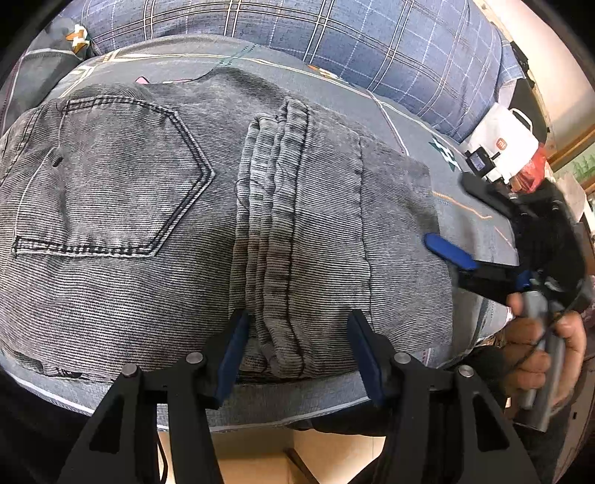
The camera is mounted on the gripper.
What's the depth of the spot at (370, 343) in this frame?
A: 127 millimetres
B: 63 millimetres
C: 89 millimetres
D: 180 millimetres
C
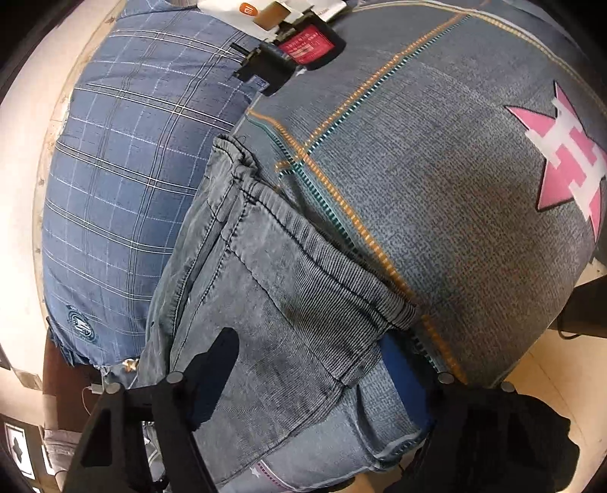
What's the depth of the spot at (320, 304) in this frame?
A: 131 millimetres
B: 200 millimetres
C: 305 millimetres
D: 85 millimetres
A
